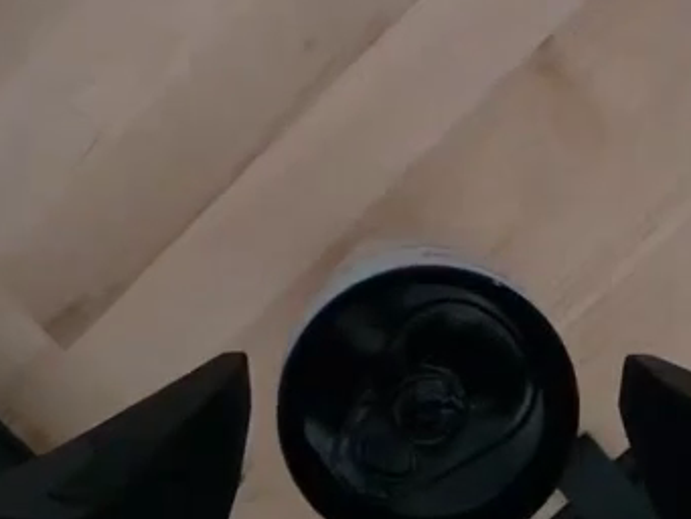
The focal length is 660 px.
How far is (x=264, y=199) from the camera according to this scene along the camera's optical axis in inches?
10.72

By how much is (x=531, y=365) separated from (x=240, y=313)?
177mm

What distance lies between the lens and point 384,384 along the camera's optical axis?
121mm

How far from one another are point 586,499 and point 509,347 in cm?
19.2

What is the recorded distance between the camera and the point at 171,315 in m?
0.279

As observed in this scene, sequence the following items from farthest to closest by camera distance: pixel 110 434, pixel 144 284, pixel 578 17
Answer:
1. pixel 144 284
2. pixel 578 17
3. pixel 110 434

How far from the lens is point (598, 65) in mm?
259

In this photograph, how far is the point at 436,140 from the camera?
26.6cm

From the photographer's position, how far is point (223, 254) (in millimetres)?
276

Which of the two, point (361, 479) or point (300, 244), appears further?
point (300, 244)

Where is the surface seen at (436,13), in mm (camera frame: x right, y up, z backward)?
(36, 98, -261)

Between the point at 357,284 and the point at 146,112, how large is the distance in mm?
184

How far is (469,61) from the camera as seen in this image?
0.262m

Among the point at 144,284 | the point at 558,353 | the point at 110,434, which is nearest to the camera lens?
the point at 110,434

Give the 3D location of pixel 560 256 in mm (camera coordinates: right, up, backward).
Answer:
(90, 1, -268)

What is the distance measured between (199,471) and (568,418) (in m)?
0.071

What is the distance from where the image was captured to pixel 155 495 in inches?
2.83

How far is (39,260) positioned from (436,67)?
0.595ft

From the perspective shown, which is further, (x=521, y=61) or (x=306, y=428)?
(x=521, y=61)

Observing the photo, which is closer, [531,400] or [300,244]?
[531,400]

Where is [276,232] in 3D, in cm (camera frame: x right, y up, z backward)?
(-2.8, 1.1, -27.3)

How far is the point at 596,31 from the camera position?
258 mm

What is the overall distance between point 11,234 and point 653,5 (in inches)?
10.91
